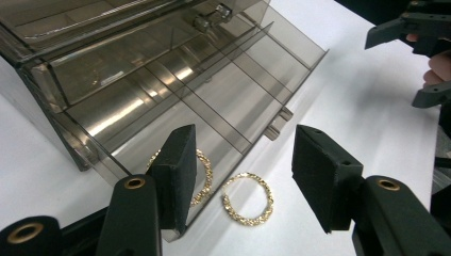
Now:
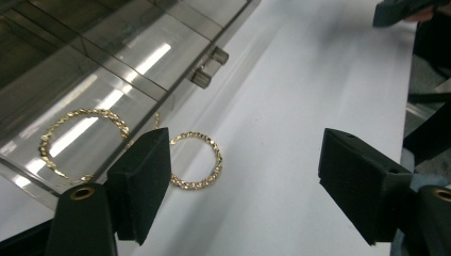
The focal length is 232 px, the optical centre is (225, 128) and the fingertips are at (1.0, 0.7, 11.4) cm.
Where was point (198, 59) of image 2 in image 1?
[273, 119]
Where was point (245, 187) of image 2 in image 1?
[291, 230]
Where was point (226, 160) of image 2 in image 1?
[276, 203]
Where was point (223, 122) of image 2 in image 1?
[275, 167]
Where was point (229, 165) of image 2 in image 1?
[279, 208]
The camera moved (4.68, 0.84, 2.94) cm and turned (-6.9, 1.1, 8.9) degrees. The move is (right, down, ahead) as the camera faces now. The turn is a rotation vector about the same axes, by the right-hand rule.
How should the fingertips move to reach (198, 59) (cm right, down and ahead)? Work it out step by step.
In image 1: (273, 119)
Lens distortion: small
Without the rotation = (273, 119) rotated by (6.9, -1.1, -8.9) degrees = (265, 84)
Shift in x = 265 − 198 = 67 px
Pixels from centre = 265 − 225 = 40 px
Depth = (focal length × move right − pixels from centre × move ahead) ÷ shift = (232 × 4.68 − 40 × 2.94) ÷ 67 = (1085.76 − 117.6) ÷ 67 = 968.16 ÷ 67 = 14.5 cm
Right of the camera = (x − centre x) × depth ÷ focal length = (198 − 225) × 14.5 ÷ 232 = -1.7 cm
Down from the camera = (y − centre y) × depth ÷ focal length = (59 − 128) × 14.5 ÷ 232 = -4.3 cm
From the fingertips = (right, down, depth) − fingertips = (-1.7, -4.3, 14.5) − (1.0, 0.7, 11.4) = (-2.7, -5.0, 3.1) cm
Is that point where the fingertips would close? no
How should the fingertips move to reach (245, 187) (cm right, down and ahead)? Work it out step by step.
In image 1: (291, 230)
Lens distortion: small
Without the rotation = (291, 230) rotated by (6.9, -1.1, -8.9) degrees = (296, 187)
Shift in x = 296 − 245 = 51 px
Pixels from centre = 296 − 225 = 71 px
Depth = (focal length × move right − pixels from centre × move ahead) ÷ shift = (232 × 4.68 − 71 × 2.94) ÷ 51 = (1085.76 − 208.74) ÷ 51 = 877.02 ÷ 51 = 17.2 cm
Right of the camera = (x − centre x) × depth ÷ focal length = (245 − 225) × 17.2 ÷ 232 = 1.5 cm
Down from the camera = (y − centre y) × depth ÷ focal length = (187 − 128) × 17.2 ÷ 232 = 4.4 cm
From the fingertips = (right, down, depth) − fingertips = (1.5, 4.4, 17.2) − (1.0, 0.7, 11.4) = (0.5, 3.7, 5.8) cm
Is that point where the fingertips would close? no
